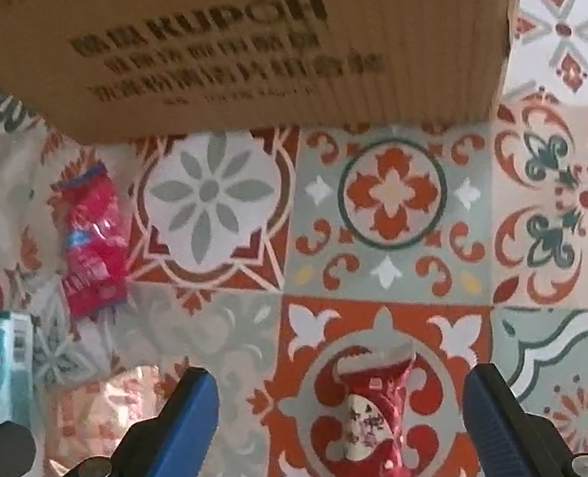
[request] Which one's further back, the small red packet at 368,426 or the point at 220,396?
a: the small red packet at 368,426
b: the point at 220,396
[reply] b: the point at 220,396
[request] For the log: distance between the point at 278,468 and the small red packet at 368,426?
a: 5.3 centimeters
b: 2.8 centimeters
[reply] a: 5.3 centimeters
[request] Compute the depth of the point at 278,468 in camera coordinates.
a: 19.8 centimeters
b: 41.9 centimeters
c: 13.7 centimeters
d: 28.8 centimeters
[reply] a: 19.8 centimeters
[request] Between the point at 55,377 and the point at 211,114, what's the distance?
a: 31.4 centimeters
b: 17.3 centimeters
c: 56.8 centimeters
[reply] b: 17.3 centimeters
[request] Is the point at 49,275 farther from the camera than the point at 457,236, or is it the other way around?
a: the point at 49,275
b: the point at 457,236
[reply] a: the point at 49,275
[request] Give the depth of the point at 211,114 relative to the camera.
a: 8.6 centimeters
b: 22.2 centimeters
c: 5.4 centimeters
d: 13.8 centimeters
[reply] b: 22.2 centimeters
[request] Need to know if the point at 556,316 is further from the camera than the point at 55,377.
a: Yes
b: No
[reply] b: No
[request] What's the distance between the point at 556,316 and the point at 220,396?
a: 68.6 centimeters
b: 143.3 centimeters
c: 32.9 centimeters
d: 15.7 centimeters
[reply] d: 15.7 centimeters
